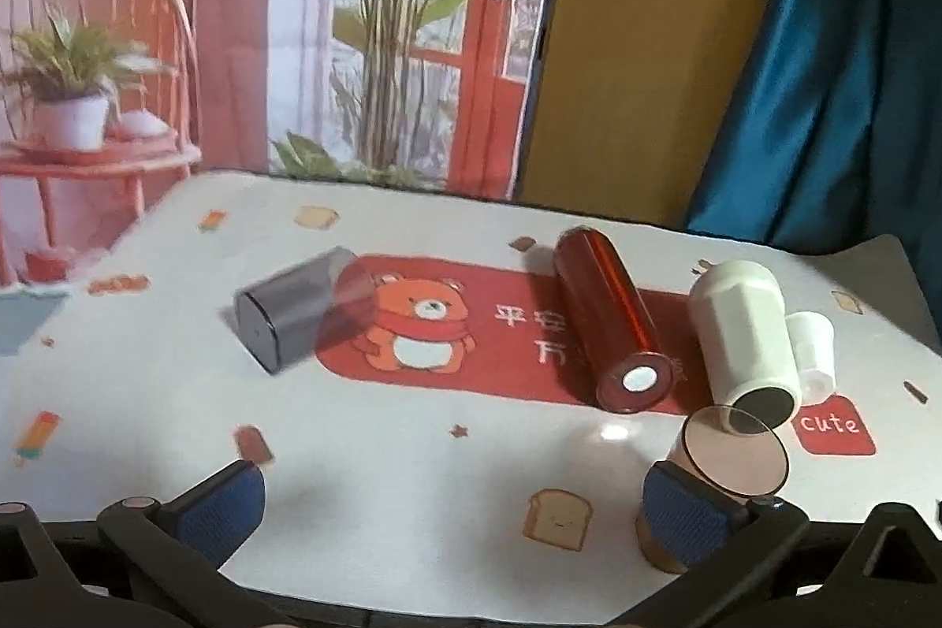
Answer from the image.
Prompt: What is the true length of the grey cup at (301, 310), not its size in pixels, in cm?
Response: 11

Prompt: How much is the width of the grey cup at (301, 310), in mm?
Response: 69

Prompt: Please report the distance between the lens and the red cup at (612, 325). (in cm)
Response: 44

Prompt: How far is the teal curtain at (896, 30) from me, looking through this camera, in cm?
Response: 44

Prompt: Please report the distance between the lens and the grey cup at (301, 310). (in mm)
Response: 411

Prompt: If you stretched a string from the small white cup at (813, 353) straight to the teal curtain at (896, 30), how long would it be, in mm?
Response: 381

